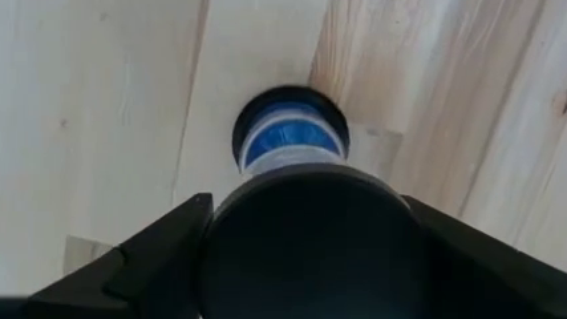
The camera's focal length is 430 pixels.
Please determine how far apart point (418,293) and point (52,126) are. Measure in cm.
about 15.5 centimeters
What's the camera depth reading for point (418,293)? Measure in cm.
about 8.7 centimeters
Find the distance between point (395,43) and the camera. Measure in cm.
about 16.6 centimeters
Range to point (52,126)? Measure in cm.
about 17.3 centimeters
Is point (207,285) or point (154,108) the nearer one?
point (207,285)
